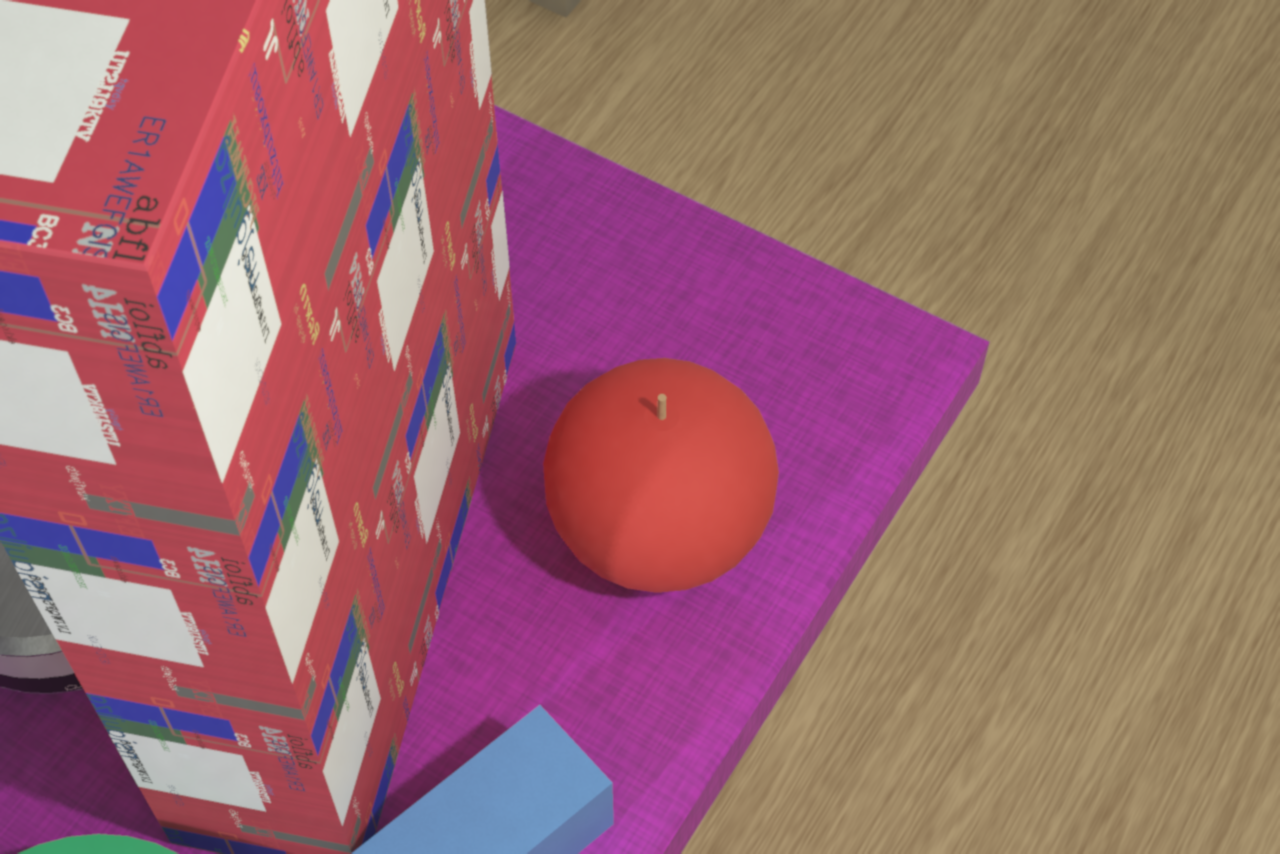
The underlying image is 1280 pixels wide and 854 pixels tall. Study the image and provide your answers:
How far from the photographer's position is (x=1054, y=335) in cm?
176.4

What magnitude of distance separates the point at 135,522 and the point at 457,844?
7.13 inches

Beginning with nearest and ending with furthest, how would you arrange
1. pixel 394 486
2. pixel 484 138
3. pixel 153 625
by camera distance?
1. pixel 153 625
2. pixel 394 486
3. pixel 484 138

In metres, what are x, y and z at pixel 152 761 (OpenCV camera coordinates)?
(-0.131, 0.090, 0.525)

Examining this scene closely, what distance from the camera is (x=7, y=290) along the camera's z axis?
1.114ft

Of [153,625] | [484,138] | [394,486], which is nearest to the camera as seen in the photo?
[153,625]

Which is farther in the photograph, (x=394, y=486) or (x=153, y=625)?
(x=394, y=486)

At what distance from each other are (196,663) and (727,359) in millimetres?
265

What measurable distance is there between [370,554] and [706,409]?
0.121 meters

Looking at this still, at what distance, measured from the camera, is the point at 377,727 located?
56.1 cm

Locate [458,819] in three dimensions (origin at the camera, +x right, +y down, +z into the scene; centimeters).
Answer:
(-5.1, 11.1, 55.3)

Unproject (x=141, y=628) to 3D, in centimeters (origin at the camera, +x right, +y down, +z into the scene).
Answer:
(-11.5, 4.6, 45.1)

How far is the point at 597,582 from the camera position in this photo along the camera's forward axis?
2.066ft

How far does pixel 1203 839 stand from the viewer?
1508 millimetres

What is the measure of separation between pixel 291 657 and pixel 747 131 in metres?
1.489

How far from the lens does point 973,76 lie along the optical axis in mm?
1932

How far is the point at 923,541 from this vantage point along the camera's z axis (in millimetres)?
1649

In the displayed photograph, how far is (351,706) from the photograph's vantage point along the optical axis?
52.5 centimetres

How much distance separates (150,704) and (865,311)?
30.3 cm

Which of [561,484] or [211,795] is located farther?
[561,484]

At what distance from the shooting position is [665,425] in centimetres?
58.2

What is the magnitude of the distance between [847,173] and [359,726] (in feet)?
4.572
